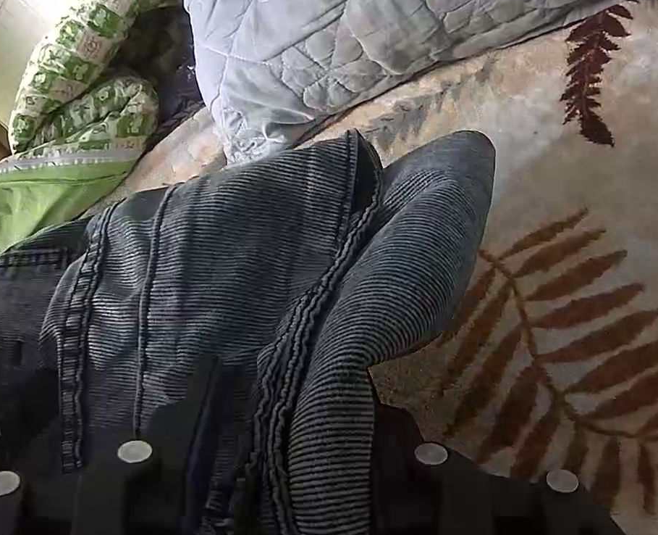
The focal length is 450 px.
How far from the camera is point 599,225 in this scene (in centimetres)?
18.7

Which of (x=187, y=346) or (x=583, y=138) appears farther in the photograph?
(x=583, y=138)

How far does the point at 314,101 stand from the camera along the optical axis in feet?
1.190

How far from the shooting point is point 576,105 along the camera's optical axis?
23.3 centimetres

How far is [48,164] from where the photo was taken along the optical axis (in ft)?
1.602

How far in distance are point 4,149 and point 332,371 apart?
127.4cm

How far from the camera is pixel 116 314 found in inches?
5.71

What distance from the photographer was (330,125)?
0.381m

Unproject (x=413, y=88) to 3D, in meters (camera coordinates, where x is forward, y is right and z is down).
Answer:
(0.329, 0.070, -0.140)

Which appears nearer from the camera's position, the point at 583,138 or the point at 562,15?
the point at 583,138

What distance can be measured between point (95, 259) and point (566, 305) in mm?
201

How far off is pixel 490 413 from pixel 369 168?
109 millimetres

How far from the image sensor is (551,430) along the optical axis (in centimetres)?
14.8

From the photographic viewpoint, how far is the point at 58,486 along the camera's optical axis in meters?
0.068

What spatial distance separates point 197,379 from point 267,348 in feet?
0.075

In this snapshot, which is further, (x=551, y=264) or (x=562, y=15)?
(x=562, y=15)

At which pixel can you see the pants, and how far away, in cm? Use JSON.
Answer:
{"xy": [240, 291], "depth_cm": 13.8}

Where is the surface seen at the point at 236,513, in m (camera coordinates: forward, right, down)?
(0.089, -0.020, 0.056)
